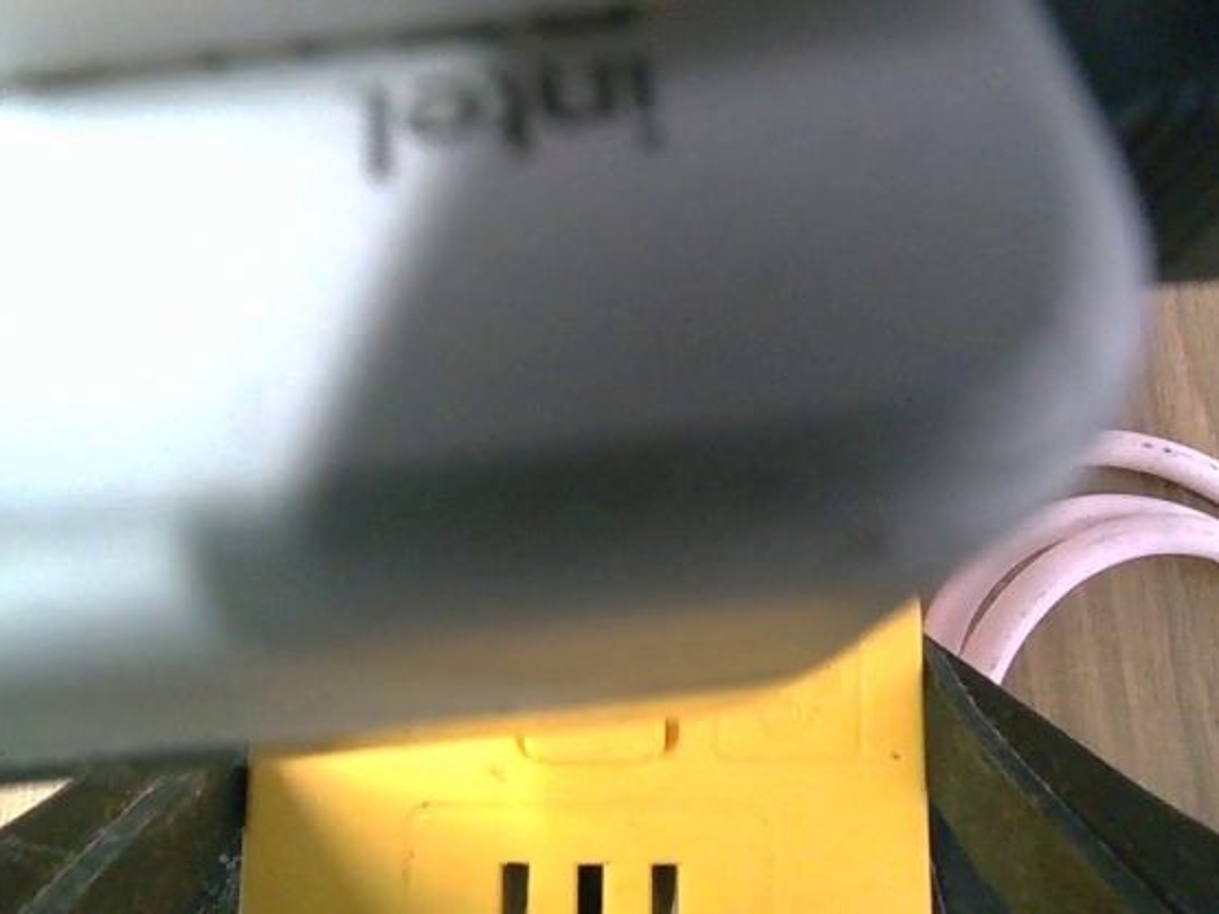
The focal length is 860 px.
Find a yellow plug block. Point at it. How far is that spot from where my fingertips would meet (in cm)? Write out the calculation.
Where the fingertips would meet: at (585, 685), depth ≈ 9.6 cm
Yellow plug block: at (776, 803), depth ≈ 7.4 cm
Ahead = object depth - fingertip depth = 7.4 - 9.6 = -2.2 cm
Right of the fingertips ≈ 1.6 cm
Down from the fingertips ≈ 0.3 cm
Distance = √(ahead² + right² + down²) = √((-2.2)² + 1.6² + 0.3²) = 2.7 cm
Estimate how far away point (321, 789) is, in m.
0.073
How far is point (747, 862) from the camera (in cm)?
7.3
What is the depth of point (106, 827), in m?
0.064
